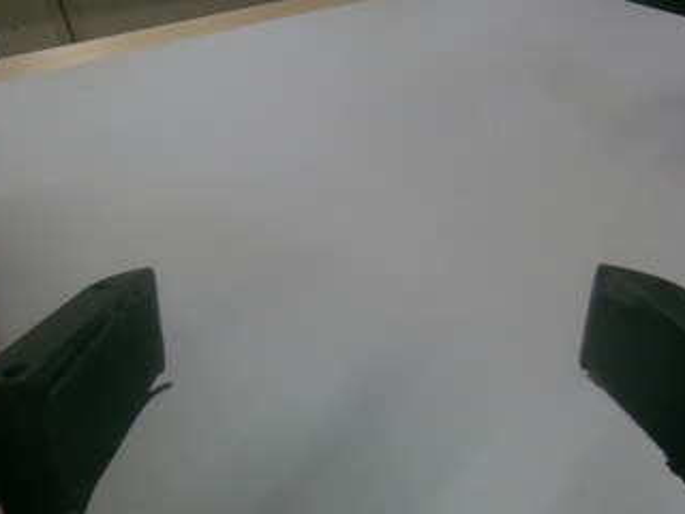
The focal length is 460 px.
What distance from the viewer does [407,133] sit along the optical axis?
0.979ft

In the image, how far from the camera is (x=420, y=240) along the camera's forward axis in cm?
22.8

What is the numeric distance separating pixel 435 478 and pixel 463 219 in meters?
0.13

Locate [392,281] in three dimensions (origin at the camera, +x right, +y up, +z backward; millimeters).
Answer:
(22, -11, -208)

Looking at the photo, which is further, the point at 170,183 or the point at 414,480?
the point at 170,183

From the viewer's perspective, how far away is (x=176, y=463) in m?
0.15

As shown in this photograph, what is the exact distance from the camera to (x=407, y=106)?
0.33 m

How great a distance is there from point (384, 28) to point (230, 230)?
300 millimetres

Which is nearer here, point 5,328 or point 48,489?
point 48,489

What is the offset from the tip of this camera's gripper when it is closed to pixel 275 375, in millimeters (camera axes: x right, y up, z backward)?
(-31, -38, -58)

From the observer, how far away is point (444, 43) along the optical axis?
0.41 metres

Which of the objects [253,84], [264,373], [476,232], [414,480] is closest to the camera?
[414,480]

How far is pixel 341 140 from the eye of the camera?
0.948 feet

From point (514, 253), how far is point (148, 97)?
10.25 inches

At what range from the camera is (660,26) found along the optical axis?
466 millimetres

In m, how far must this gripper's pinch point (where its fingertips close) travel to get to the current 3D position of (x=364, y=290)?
0.09

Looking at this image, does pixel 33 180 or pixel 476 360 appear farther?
pixel 33 180

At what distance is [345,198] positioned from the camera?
249mm

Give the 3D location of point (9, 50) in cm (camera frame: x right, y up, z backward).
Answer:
(-87.5, 54.4, -117.3)

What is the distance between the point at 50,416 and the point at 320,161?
0.23 m

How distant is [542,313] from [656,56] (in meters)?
0.34

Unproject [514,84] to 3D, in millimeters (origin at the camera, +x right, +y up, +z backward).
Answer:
(132, 132, -358)

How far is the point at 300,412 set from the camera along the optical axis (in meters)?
0.16

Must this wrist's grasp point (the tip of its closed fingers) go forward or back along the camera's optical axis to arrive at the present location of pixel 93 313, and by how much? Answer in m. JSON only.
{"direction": "back", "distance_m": 0.039}

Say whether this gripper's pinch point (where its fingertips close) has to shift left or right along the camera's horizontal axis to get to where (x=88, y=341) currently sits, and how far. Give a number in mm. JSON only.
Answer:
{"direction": "left", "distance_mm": 45}

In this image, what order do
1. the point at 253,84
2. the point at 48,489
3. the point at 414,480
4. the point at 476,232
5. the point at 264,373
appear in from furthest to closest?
the point at 253,84, the point at 476,232, the point at 264,373, the point at 414,480, the point at 48,489

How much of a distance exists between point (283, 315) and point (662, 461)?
14.1cm
